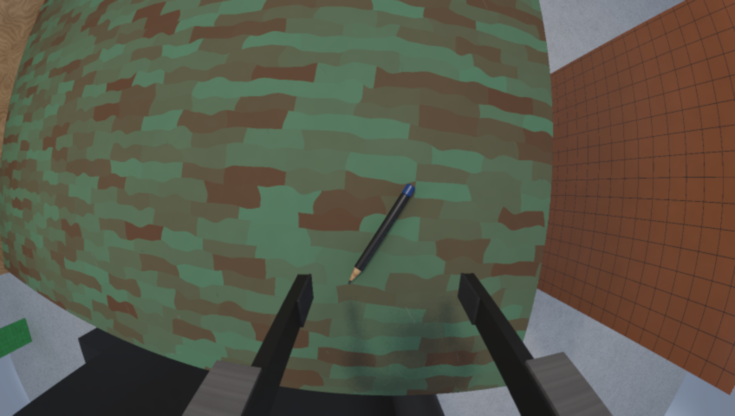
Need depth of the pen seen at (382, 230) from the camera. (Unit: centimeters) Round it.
~23 cm
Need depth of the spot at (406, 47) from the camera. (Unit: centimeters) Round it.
~23 cm
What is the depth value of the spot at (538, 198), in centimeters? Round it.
~25 cm
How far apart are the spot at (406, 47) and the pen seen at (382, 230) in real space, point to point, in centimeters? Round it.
~17 cm
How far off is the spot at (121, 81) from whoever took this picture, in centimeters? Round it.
~22 cm
